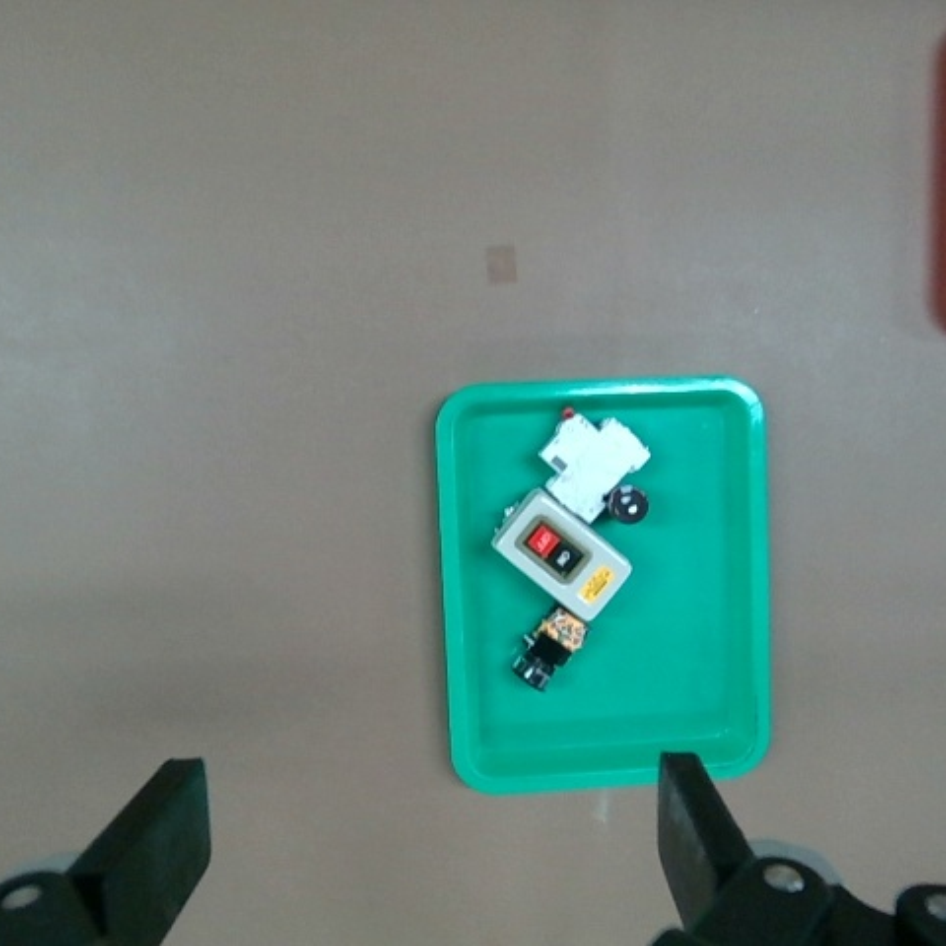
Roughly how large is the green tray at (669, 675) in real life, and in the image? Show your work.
Physical span: about 33.2 cm
Opposite edges: (597, 381), (616, 784)
Span in pixels = sqrt((616 - 597)^2 + (784 - 381)^2) = 403 px
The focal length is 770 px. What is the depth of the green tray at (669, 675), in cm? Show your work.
Depth = focal length * physical span / span in pixels = 770 * 33.2 / 403 = 63.4 cm
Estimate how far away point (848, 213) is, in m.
0.63
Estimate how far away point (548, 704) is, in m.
0.64
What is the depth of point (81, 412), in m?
0.61
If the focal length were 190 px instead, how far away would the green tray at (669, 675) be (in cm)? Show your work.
Depth = focal length * physical span / span in pixels = 190 * 33.2 / 403 = 15.7 cm
